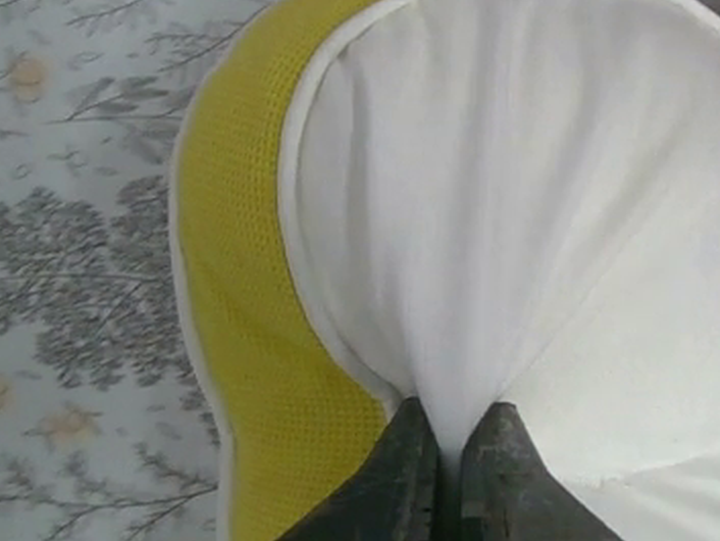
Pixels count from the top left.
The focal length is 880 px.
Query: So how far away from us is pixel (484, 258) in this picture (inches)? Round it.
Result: Roughly 5 in.
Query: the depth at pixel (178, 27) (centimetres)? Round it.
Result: Roughly 36 cm.
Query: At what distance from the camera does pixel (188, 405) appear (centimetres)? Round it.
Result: Roughly 34 cm.
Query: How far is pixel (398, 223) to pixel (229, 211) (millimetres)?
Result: Roughly 25 mm.
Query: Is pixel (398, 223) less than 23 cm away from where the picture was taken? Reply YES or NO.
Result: YES.
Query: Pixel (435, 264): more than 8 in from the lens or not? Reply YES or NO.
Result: NO.
